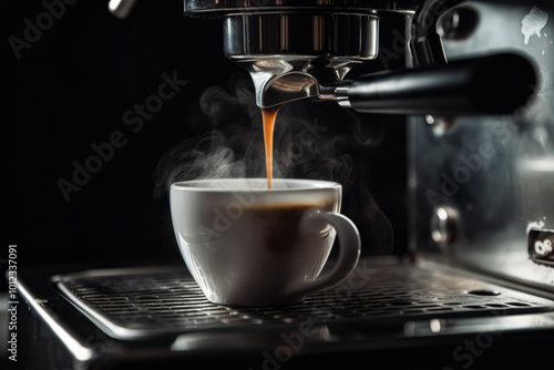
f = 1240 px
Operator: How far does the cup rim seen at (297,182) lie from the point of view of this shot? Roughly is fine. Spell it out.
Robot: sixty-seven centimetres
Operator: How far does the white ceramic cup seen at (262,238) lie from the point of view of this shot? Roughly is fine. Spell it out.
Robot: sixty-one centimetres
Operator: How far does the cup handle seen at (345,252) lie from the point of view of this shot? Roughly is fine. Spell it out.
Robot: sixty centimetres
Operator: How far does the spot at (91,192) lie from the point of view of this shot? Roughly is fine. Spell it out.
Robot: seventy-seven centimetres
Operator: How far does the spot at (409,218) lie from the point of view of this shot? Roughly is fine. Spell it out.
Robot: eighty-three centimetres
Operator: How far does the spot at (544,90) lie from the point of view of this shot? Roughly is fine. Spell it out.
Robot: sixty-five centimetres
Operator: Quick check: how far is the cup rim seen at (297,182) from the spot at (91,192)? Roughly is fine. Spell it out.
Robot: sixteen centimetres
